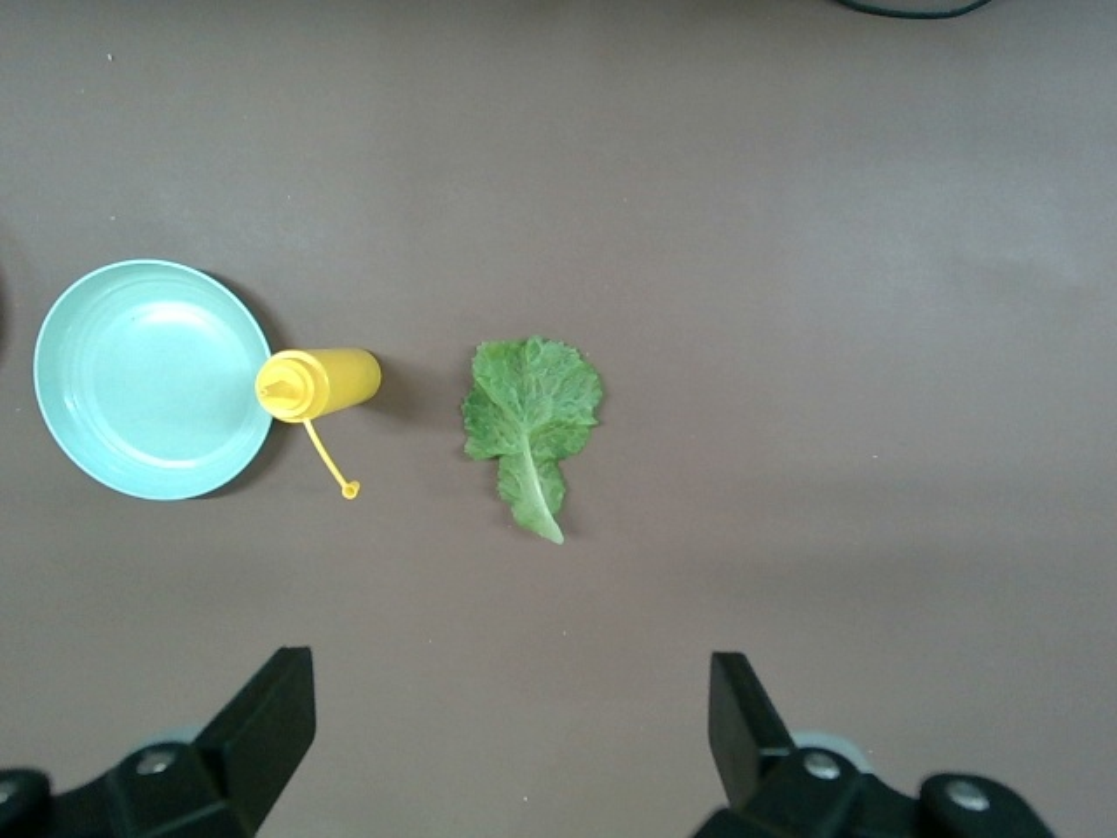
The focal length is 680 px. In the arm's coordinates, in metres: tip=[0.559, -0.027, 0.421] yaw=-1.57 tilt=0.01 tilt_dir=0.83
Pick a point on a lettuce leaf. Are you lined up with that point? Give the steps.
Lettuce leaf: at (531, 419)
Going straight down, the gripper lands at: (548, 439)
Offset right in the picture ≈ -0.014 m
Offset up in the picture ≈ 0.017 m
Picture right, in the arm's axes = (cos(yaw), sin(yaw)) = (cos(-1.57), sin(-1.57)) = (0.001, -1.000)
Picture up, in the arm's axes = (-sin(yaw), cos(yaw)) = (1.000, 0.001)
Move = offset right · picture right + offset up · picture up = -0.014 · (0.001, -1.000) + 0.017 · (1.000, 0.001) = (0.017, 0.014) m
New position = tip + move = (0.559, -0.027) + (0.017, 0.014) = (0.576, -0.013) m
Distance to move = √(0.017² + 0.014²) = 0.022 m
Lined up (within 0.02 m)? 0.022 ≥ 0.02, so no
